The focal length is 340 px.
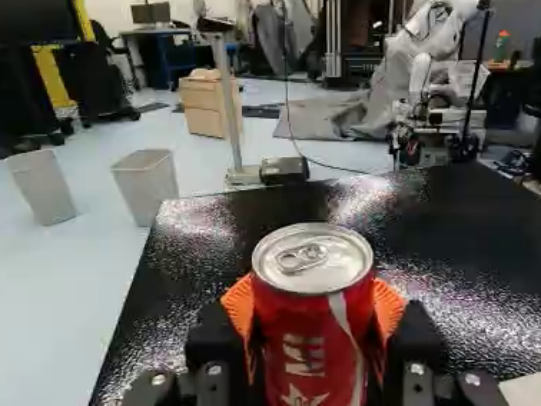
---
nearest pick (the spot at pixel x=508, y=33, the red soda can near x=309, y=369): The red soda can near x=309, y=369.
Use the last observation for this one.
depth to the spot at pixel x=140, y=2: 6.39 m.
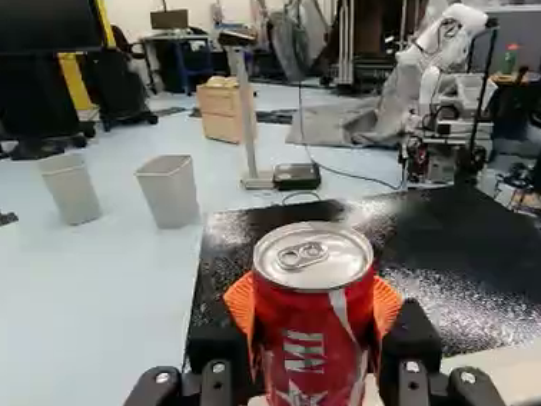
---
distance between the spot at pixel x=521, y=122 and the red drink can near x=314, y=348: 3.13 m.
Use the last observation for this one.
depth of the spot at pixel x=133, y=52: 6.68 m.
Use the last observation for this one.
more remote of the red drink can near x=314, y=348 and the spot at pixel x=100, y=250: The spot at pixel x=100, y=250.
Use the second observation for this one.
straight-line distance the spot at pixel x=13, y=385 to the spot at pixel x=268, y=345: 1.57 m.
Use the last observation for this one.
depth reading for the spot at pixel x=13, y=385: 1.30 m.
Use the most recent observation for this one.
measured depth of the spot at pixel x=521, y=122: 2.48 m.
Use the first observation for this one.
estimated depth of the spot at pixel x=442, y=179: 0.45 m.
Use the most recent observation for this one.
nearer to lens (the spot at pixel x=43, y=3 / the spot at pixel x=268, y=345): The spot at pixel x=268, y=345.
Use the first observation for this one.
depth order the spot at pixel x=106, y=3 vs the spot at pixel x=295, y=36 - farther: The spot at pixel x=295, y=36.
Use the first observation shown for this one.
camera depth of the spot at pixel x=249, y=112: 4.74 m.
